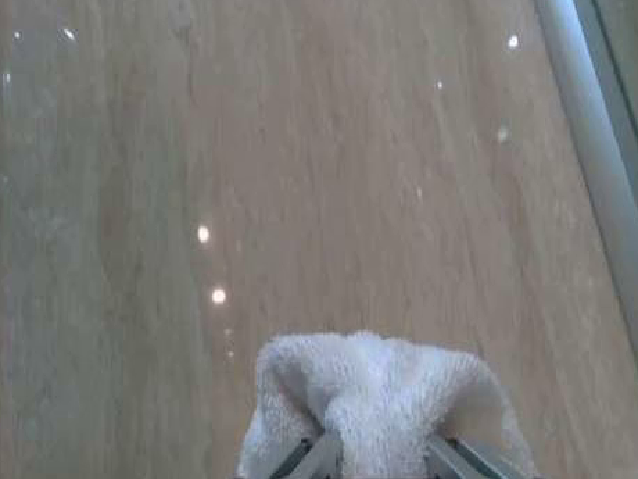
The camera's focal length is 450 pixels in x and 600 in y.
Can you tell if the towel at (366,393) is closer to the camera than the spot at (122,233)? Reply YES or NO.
YES

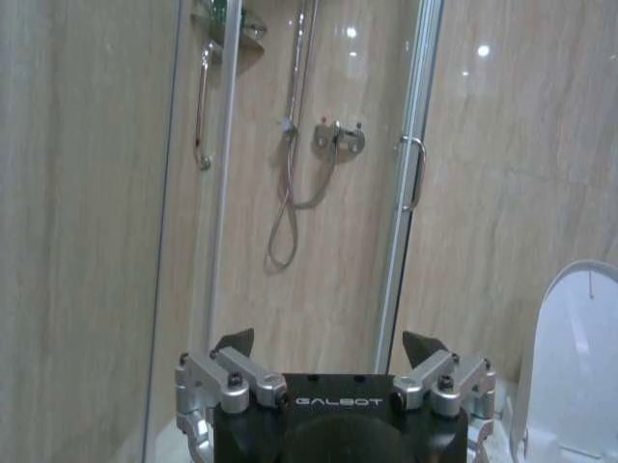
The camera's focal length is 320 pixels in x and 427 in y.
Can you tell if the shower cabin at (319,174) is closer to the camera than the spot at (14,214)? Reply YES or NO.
NO

